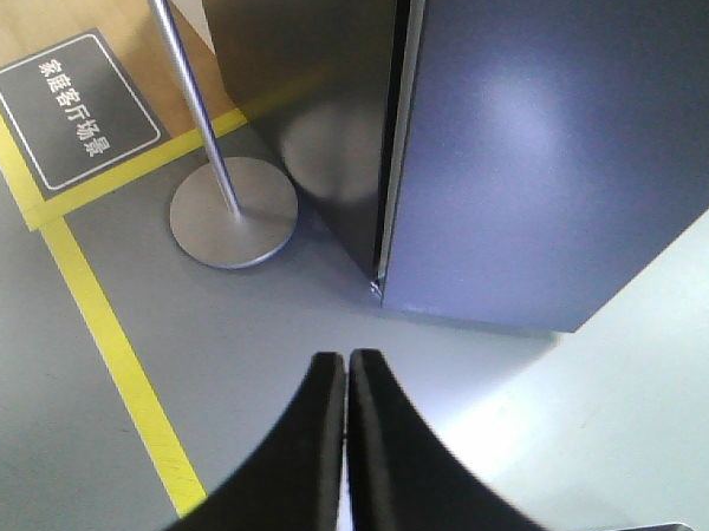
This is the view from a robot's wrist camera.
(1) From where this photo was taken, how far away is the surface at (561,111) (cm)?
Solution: The surface at (561,111) sits about 56 centimeters away.
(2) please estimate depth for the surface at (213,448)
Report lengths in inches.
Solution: Close to 42 inches.
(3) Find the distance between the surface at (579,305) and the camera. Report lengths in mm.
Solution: Maybe 996 millimeters.
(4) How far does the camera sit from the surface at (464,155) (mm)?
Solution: 647 millimeters or so.
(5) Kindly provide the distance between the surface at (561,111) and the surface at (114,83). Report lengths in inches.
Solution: ~46 inches
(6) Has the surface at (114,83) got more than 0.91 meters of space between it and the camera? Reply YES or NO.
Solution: YES
